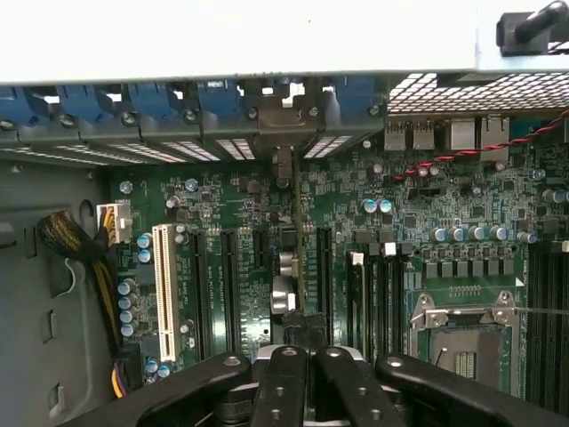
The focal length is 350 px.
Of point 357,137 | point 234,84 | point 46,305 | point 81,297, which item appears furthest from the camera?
point 81,297

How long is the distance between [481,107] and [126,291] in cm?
23.1

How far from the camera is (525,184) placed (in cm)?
23.0

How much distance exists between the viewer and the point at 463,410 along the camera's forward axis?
0.08 meters

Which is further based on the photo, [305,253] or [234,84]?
[305,253]

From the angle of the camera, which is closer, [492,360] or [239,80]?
[239,80]

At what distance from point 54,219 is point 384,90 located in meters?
0.15

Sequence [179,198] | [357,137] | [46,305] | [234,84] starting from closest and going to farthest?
[234,84]
[357,137]
[46,305]
[179,198]

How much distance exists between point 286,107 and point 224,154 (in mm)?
71

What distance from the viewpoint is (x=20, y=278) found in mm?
151

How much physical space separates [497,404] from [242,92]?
109 mm

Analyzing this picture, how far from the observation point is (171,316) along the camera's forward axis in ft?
0.71

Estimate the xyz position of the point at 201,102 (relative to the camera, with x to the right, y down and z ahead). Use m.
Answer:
(-0.025, -0.034, 0.104)

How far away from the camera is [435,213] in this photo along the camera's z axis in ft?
0.75

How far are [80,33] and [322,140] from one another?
8.6cm

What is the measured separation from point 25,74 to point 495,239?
0.26 m

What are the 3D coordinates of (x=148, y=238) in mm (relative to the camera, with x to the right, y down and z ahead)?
(-84, 13, 218)

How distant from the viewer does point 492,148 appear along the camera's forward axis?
172 mm

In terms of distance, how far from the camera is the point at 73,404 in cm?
18.6

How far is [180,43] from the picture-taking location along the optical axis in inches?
2.89

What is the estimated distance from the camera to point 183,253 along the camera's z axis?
225 mm

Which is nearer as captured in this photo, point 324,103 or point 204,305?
point 324,103

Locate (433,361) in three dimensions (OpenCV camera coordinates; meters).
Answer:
(0.101, 0.097, 0.235)
